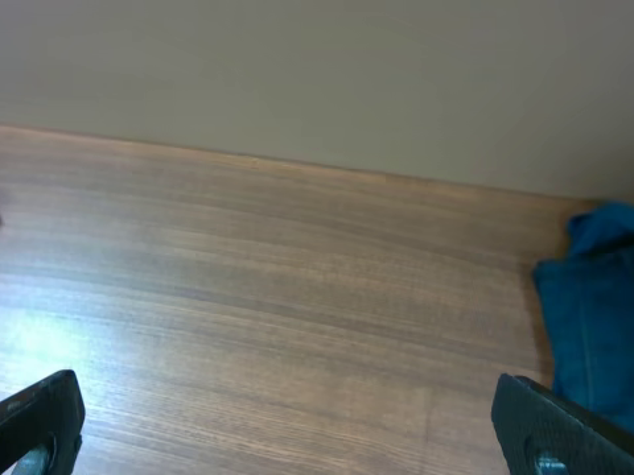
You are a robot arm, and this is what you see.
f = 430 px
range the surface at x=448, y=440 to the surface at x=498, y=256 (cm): 23
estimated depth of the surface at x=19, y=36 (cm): 49
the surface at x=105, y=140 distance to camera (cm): 64
